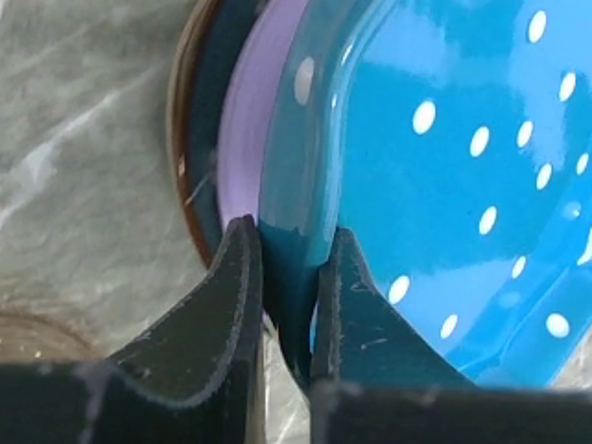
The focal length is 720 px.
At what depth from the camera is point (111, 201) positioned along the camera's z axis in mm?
305

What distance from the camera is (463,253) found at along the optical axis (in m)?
0.212

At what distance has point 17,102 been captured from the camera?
0.273 m

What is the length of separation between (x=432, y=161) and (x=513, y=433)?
0.512 ft

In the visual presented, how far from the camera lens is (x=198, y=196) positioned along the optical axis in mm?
266

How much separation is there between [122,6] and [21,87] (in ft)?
0.166

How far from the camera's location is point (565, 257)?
25.2 centimetres

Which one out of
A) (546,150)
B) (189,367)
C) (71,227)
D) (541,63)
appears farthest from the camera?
(71,227)

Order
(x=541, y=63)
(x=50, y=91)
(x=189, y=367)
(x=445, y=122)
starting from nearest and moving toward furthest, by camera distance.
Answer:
(x=189, y=367), (x=445, y=122), (x=541, y=63), (x=50, y=91)

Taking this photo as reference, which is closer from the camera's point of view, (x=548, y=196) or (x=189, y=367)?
(x=189, y=367)

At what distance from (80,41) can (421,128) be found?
161 millimetres

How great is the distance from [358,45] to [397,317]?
1.68 inches

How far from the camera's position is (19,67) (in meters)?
0.269

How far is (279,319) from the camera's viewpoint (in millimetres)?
95

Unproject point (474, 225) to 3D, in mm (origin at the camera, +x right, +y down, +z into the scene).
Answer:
(53, 1, 211)

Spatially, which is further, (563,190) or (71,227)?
(71,227)

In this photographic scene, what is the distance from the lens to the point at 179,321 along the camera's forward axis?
0.312 ft

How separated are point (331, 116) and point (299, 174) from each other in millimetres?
12

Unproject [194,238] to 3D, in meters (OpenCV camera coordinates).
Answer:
(-0.037, 0.006, 0.271)

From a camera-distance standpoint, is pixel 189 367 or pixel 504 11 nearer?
pixel 189 367

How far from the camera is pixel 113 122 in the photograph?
0.296 metres

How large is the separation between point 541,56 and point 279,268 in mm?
127

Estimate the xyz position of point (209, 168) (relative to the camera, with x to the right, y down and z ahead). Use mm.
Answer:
(-31, -20, 265)
